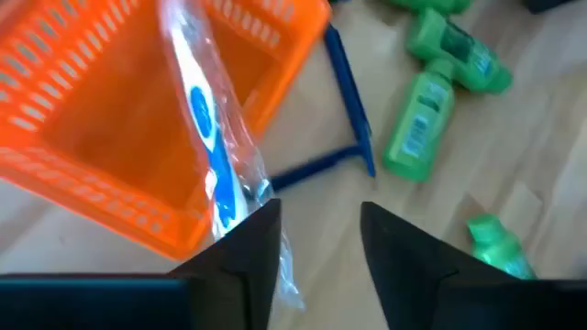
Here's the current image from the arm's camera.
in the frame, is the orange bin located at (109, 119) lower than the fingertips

no

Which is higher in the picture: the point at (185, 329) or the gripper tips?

the gripper tips

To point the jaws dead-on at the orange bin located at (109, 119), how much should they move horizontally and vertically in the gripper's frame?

11.8cm to the left, 2.3cm up

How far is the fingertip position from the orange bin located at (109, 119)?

approx. 14.1cm

